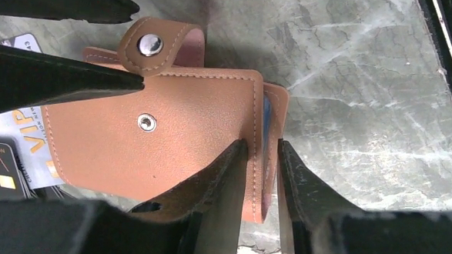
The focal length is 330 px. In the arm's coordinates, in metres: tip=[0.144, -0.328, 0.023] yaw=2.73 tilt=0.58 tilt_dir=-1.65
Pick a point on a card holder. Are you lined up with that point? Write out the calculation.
Card holder: at (172, 140)
Spot straight below the gripper: (261, 146)
Error right in the image ≈ -0.039 m
Error up in the image ≈ 0.002 m
Image right, in the arm's axes = (cos(yaw), sin(yaw)) = (cos(2.73), sin(2.73)) = (-0.916, 0.400)
Image up, in the arm's axes = (-sin(yaw), cos(yaw)) = (-0.400, -0.916)
Move = error right · image right + error up · image up = -0.039 · (-0.916, 0.400) + 0.002 · (-0.400, -0.916) = (0.035, -0.017) m
New position = tip + move = (0.144, -0.328) + (0.035, -0.017) = (0.179, -0.345) m
Length of the move = √(0.035² + (-0.017)²) = 0.039 m
Lined up (within 0.02 m)? 0.039 ≥ 0.02, so no
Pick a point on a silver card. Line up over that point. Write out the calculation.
Silver card: at (22, 136)
Spot straight below the gripper: (261, 146)
Error right in the image ≈ -0.145 m
Error up in the image ≈ -0.014 m, after correcting for the viewing angle (in raw pixels, the point is above the landing spot)
Image right, in the arm's axes = (cos(yaw), sin(yaw)) = (cos(2.73), sin(2.73)) = (-0.916, 0.400)
Image up, in the arm's axes = (-sin(yaw), cos(yaw)) = (-0.400, -0.916)
Move = error right · image right + error up · image up = -0.145 · (-0.916, 0.400) + (-0.014) · (-0.400, -0.916) = (0.138, -0.045) m
New position = tip + move = (0.144, -0.328) + (0.138, -0.045) = (0.282, -0.373) m
Length of the move = √(0.138² + (-0.045)²) = 0.145 m
Lined up already (within 0.02 m)? 0.145 ≥ 0.02, so no
